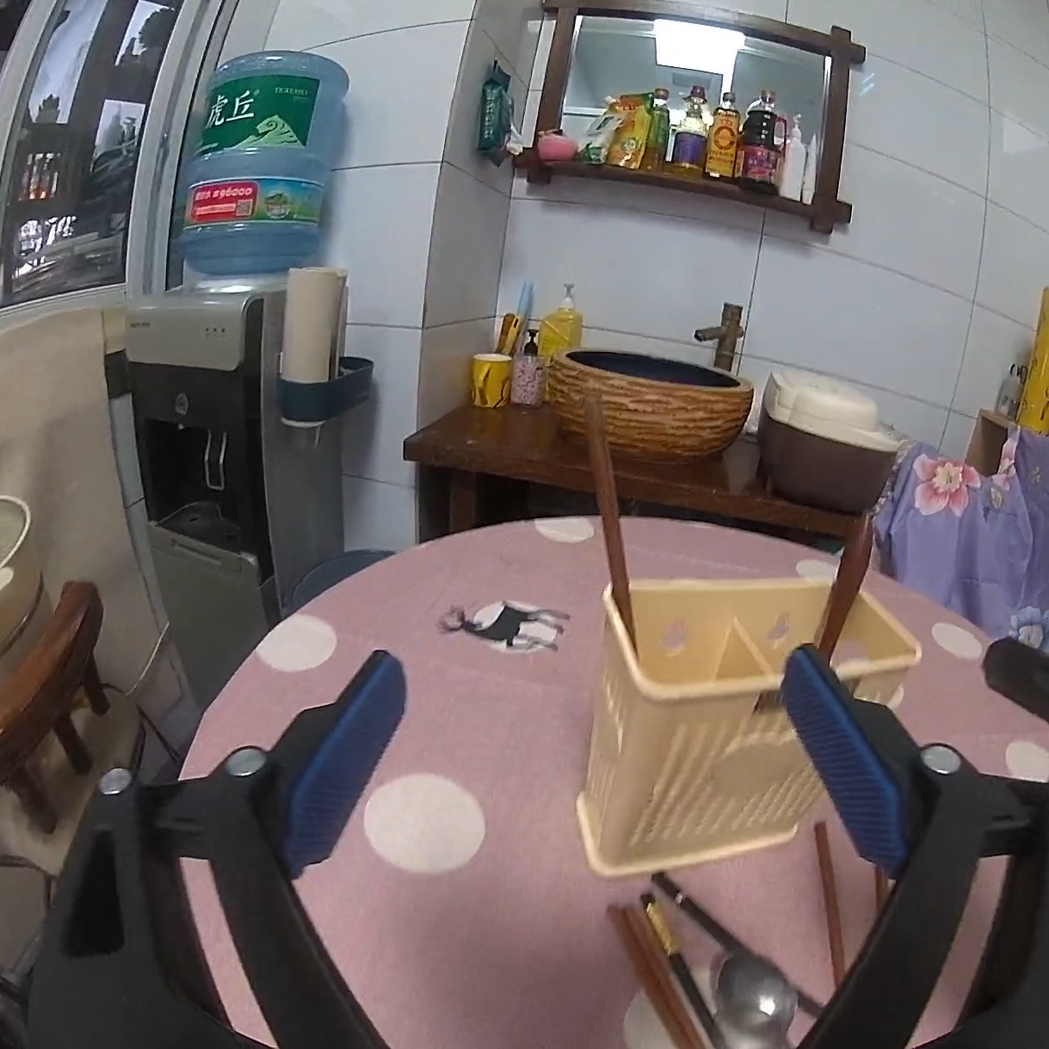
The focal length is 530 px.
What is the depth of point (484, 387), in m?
1.083
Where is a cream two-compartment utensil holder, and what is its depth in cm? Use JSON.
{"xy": [723, 723], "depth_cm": 18.8}
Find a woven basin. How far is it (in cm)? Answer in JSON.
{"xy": [654, 422], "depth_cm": 82.4}
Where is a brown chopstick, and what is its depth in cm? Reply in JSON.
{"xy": [611, 525], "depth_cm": 21.0}
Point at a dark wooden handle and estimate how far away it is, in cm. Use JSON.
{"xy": [843, 594], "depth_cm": 25.1}
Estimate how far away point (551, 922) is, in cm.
20.8
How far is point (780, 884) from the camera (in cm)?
23.5
